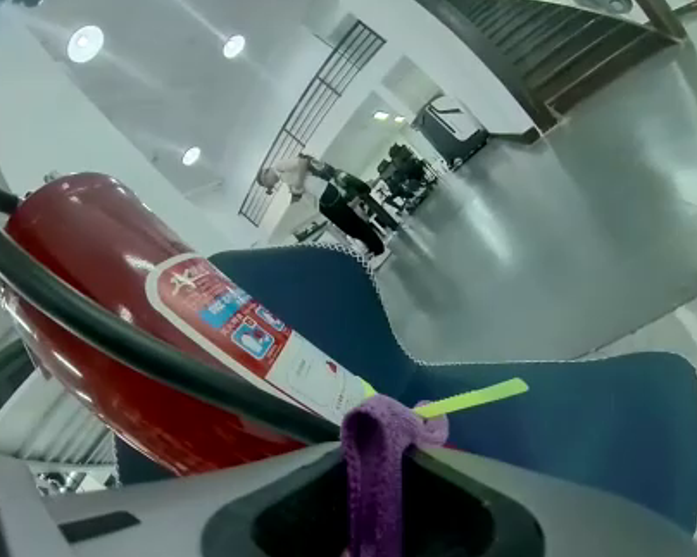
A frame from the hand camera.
From where this photo was taken, how far away is pixel (297,264)? Measure in m.
It's roughly 0.38 m from the lens.
From where this photo was taken, how far away is pixel (385,135)? Measure in m.
It's roughly 4.94 m from the lens.
From where this photo was taken, how far away is pixel (320,256)? Measure in m.
It's roughly 0.38 m from the lens.
From where this photo was taken, how far away is pixel (290,87)? Measure in m.
It's roughly 4.97 m from the lens.
From where this photo was taken, how far away is pixel (202,137)? Measure in m.
It's roughly 5.45 m from the lens.
From where this photo was taken, how far away is pixel (230,140)? Measure in m.
It's roughly 5.96 m from the lens.
How far is pixel (156,162) from me, looking through this camera? Measure in m.
It's roughly 4.64 m from the lens.
